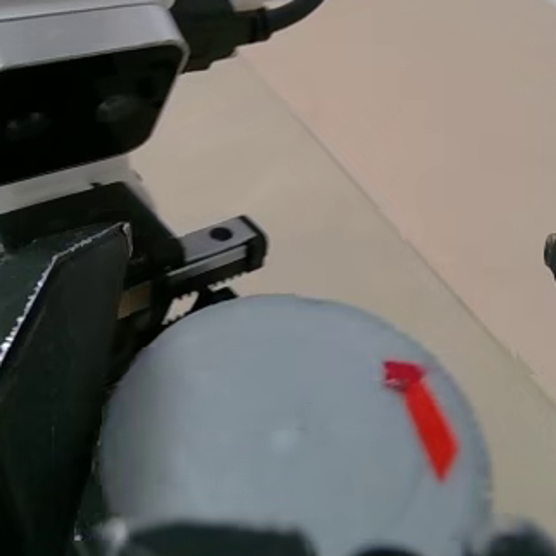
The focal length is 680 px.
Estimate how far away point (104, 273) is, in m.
0.089
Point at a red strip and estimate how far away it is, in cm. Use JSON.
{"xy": [404, 379], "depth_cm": 8.9}
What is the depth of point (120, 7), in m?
0.124
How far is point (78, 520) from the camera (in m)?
0.076
